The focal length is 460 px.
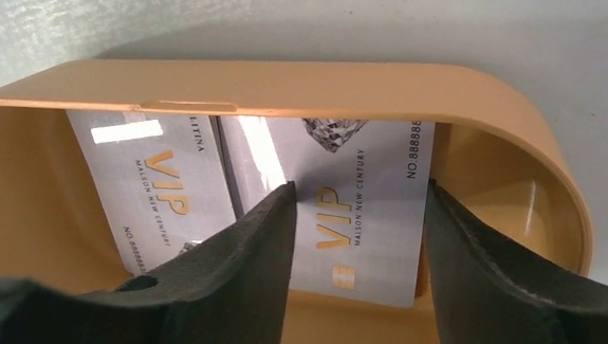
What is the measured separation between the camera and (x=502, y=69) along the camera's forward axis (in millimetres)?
124

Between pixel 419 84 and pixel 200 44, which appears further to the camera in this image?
pixel 200 44

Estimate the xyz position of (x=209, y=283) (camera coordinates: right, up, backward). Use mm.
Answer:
(-15, -18, -78)

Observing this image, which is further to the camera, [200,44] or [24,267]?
[24,267]

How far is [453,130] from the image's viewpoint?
5.28 inches

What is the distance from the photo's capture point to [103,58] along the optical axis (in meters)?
0.166

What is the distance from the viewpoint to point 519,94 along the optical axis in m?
0.123

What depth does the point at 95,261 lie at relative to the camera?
0.661ft

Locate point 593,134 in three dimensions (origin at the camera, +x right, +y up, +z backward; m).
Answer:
(0.086, 0.011, -0.125)

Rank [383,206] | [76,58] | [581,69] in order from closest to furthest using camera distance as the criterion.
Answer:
[581,69], [383,206], [76,58]

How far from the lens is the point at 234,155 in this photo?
0.156 meters

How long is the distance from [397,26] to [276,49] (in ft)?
0.127

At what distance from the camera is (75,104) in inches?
4.72

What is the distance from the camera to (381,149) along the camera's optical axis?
0.450ft

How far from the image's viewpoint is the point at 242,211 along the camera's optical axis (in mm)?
169

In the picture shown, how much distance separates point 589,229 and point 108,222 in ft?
0.582

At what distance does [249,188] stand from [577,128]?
108 millimetres

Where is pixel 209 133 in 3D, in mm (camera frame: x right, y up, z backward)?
(-30, 13, -153)

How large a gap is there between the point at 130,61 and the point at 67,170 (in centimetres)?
6.5

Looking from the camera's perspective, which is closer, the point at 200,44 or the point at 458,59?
the point at 458,59

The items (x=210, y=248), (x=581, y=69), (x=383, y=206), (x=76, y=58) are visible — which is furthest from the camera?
(x=76, y=58)

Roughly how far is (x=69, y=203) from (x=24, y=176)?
0.022 metres

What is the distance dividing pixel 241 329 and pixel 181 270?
0.063 feet
